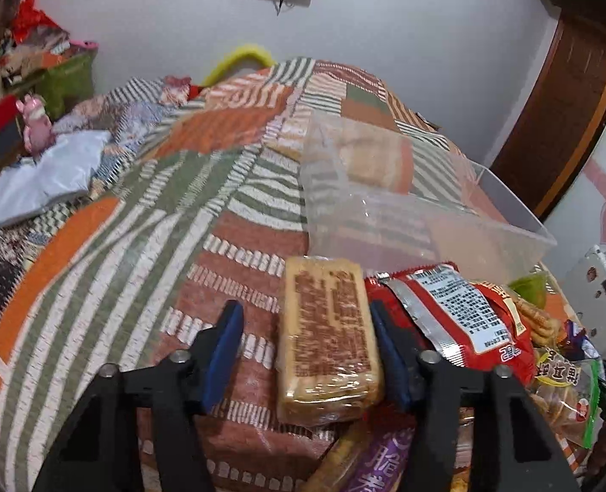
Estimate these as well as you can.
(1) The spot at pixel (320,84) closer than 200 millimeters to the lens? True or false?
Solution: false
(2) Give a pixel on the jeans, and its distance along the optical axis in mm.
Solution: not in view
